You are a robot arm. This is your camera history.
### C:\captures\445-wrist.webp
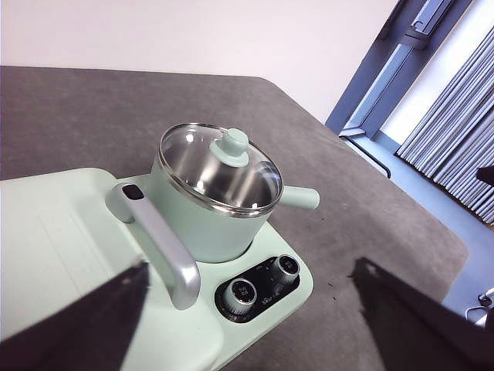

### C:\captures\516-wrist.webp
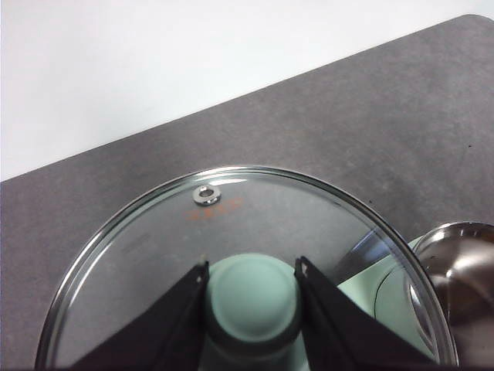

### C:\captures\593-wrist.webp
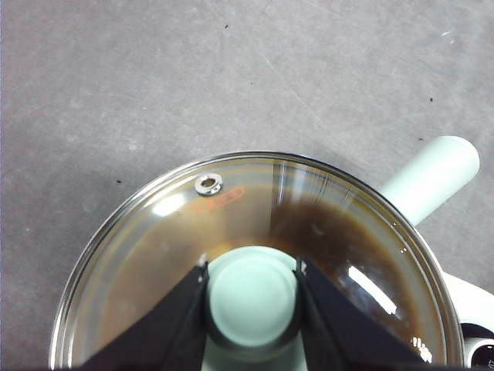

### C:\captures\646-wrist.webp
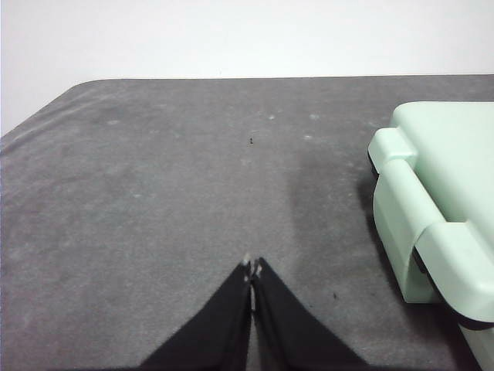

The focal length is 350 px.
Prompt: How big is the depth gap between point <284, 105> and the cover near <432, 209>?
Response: ~35.1 centimeters

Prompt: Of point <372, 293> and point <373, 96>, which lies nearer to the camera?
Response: point <372, 293>

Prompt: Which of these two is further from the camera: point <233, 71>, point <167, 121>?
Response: point <233, 71>

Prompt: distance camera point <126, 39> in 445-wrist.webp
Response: ~75.2 centimeters

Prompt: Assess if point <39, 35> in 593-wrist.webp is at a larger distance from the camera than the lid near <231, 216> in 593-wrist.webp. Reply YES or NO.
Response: YES

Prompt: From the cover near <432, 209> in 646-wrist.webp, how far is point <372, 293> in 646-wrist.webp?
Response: ~7.8 centimeters

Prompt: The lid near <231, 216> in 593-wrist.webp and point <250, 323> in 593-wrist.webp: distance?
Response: ~7.2 centimeters

